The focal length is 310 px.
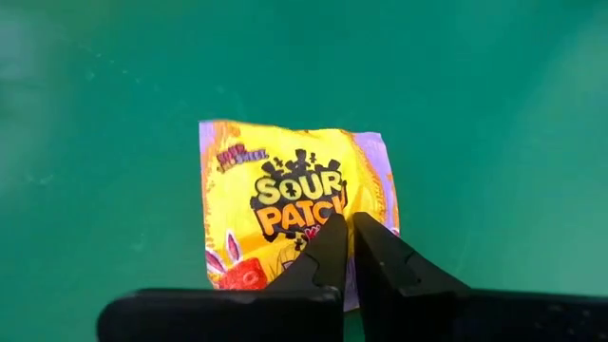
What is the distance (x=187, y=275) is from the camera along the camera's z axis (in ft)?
0.352

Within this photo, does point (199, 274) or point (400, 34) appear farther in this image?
point (400, 34)

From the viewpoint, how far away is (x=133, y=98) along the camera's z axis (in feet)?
0.523

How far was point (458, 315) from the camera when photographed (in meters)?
0.036

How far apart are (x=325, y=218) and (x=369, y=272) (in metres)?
0.040

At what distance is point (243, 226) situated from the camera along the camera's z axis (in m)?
0.109

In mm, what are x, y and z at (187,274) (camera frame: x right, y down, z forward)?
(-42, 35, 108)

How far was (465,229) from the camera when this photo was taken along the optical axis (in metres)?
0.124

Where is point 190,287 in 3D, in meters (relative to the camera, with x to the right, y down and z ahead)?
(-0.040, 0.039, 0.105)

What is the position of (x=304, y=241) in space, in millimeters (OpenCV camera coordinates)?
(-1, 24, 108)

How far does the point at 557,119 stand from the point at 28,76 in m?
0.290

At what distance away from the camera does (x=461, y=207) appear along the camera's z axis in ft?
0.428

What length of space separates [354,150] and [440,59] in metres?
0.114

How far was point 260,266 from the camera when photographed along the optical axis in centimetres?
10.4

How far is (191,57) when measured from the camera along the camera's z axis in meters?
0.183

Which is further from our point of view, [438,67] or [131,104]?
[438,67]

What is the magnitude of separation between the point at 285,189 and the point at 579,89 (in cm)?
19.6

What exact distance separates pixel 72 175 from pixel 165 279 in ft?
0.218

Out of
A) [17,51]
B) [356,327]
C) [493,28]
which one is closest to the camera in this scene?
[356,327]

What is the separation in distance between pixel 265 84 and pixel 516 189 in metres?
0.135

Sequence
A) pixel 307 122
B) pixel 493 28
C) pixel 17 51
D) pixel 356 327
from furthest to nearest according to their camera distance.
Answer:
pixel 493 28, pixel 17 51, pixel 307 122, pixel 356 327

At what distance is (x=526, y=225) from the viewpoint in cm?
12.7

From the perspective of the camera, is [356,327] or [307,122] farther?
[307,122]
